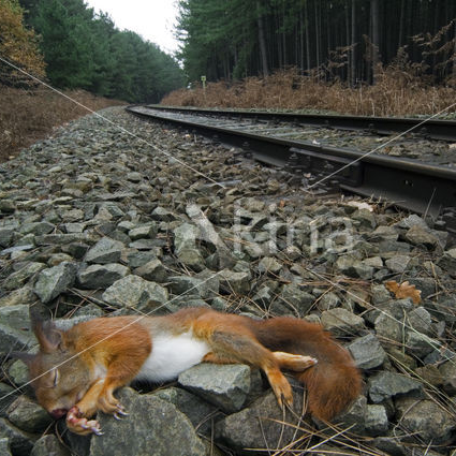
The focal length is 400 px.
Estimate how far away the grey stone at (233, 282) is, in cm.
54.3
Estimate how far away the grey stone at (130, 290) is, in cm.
48.7
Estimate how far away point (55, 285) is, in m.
0.492
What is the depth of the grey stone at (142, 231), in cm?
68.2
